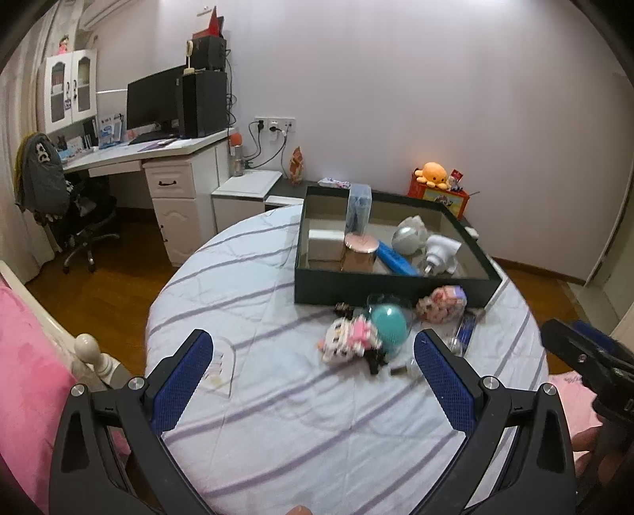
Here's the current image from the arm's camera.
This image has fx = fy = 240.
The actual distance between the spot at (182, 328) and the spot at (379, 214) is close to 0.380 metres.
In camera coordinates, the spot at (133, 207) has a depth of 1.737 metres.
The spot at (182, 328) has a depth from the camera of 0.231 metres.
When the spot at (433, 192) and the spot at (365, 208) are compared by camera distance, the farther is the spot at (433, 192).
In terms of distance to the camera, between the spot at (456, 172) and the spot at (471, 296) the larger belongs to the spot at (456, 172).
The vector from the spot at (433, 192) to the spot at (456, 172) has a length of 0.298 metres.
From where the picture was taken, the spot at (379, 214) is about 0.448 metres away.
